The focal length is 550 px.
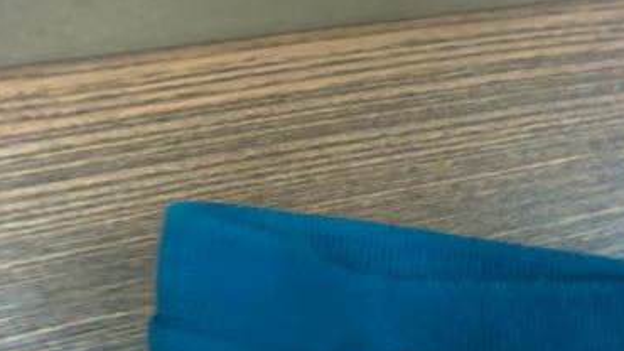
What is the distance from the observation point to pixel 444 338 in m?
0.106

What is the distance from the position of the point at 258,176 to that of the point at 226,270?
25 millimetres

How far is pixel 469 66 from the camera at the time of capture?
147mm

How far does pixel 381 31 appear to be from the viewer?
0.488 ft

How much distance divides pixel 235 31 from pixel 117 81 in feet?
0.104

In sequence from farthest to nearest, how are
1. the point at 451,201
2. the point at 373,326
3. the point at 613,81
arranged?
the point at 613,81 > the point at 451,201 > the point at 373,326

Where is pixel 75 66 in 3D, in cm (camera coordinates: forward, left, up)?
(13.0, 5.7, 2.6)

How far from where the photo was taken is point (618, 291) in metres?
0.114

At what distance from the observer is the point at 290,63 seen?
140mm

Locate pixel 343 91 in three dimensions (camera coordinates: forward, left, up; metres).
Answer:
(0.138, -0.008, 0.021)

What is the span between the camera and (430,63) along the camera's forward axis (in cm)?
14.6

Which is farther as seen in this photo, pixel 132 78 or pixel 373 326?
pixel 132 78

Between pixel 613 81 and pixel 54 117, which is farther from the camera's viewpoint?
pixel 613 81

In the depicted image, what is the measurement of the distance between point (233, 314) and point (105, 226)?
3.4 cm

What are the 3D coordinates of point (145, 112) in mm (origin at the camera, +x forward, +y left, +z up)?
(127, 39, 15)

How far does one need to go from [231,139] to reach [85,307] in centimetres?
4.8

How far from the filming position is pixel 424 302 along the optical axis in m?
0.109

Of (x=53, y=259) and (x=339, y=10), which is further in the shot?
(x=339, y=10)

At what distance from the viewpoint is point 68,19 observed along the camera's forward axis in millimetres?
120

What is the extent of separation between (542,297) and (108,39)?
11.2 cm

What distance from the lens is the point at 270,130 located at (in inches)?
5.10

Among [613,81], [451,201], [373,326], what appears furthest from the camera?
[613,81]
